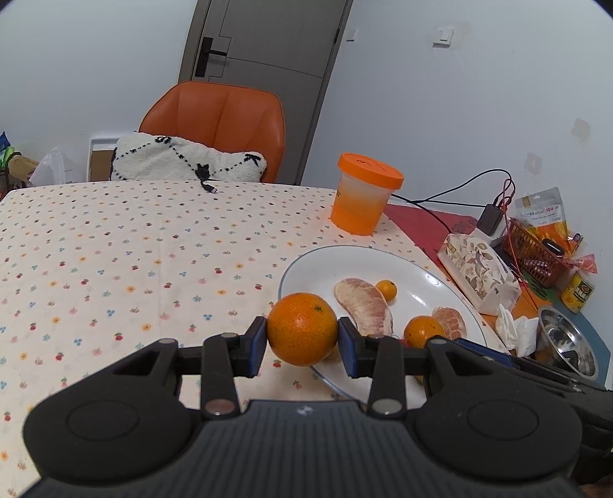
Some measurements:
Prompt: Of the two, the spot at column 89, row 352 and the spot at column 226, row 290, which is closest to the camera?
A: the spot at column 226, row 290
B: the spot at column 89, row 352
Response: B

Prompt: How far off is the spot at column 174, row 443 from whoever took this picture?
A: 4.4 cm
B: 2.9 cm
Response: A

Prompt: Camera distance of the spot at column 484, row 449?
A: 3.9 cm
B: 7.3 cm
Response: A

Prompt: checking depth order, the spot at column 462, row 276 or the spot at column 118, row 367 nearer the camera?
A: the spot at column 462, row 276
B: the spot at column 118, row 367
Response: B

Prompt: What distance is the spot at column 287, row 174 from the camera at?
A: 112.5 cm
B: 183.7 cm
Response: B

